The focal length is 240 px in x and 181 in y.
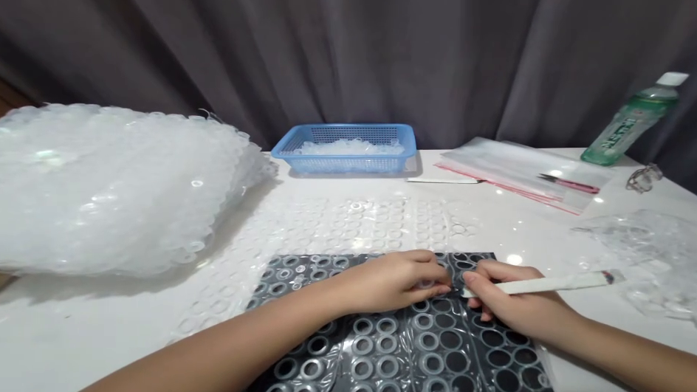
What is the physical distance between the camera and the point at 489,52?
40.8 centimetres

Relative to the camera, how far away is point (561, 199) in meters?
0.34

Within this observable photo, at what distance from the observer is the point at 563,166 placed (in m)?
0.42

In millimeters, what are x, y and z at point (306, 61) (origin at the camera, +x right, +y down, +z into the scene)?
(-73, -335, 499)

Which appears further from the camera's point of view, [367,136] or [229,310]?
[367,136]

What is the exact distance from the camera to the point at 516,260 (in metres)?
0.27

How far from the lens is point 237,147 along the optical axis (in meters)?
0.42

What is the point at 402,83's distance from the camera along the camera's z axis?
48.3 cm

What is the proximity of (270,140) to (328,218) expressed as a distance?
0.34 m

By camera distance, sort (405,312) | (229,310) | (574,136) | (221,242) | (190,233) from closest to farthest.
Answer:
(405,312) < (229,310) < (190,233) < (221,242) < (574,136)

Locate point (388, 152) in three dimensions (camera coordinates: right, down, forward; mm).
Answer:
(88, -125, 515)

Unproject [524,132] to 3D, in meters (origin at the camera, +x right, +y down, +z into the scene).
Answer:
(0.411, -0.201, 0.500)

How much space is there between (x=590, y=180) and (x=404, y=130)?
0.41m

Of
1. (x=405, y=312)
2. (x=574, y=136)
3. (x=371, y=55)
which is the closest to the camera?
(x=405, y=312)

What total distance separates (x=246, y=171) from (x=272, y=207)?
0.306 feet

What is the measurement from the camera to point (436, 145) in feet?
1.81

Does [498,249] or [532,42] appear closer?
[498,249]

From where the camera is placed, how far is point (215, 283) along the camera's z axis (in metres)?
0.31

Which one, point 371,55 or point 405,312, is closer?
point 405,312

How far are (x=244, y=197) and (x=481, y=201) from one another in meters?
0.41

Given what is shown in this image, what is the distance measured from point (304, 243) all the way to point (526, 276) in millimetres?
273

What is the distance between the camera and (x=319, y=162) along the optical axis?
479 mm

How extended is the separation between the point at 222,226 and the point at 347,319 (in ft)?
0.86
